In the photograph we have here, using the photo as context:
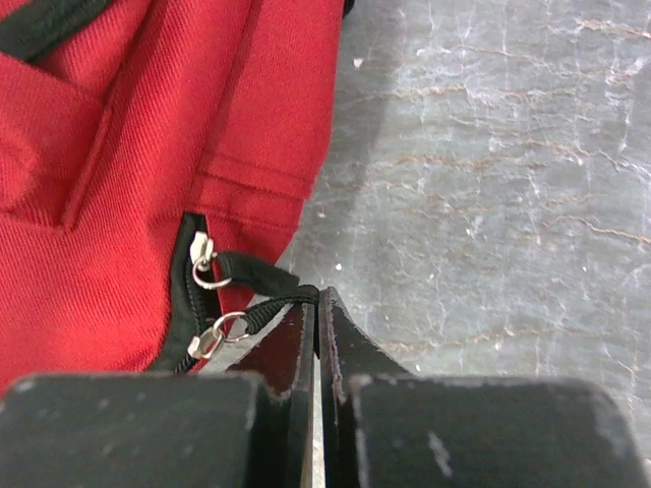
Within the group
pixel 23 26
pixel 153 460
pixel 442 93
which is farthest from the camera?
pixel 442 93

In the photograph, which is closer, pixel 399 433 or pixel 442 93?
pixel 399 433

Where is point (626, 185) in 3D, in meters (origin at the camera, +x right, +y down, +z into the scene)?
(0.141, -0.027, 0.206)

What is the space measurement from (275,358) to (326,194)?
0.134m

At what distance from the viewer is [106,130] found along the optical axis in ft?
0.403

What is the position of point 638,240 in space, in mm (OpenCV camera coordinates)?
(148, -2, 207)

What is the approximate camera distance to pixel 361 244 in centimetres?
21.2

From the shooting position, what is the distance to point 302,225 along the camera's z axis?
0.213 metres

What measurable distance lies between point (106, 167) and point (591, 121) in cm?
20.6

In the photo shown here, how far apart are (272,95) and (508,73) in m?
0.124

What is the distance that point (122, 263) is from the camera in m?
0.130

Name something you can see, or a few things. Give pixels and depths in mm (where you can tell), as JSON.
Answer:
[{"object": "bag", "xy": [16, 203], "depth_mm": 115}, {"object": "ring", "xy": [201, 263]}]

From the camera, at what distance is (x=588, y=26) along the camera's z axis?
202mm

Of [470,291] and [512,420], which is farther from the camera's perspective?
[470,291]

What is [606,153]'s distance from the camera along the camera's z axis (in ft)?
0.673

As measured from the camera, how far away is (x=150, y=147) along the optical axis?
0.406 feet

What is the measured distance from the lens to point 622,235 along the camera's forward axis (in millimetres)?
207

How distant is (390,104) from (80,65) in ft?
0.440
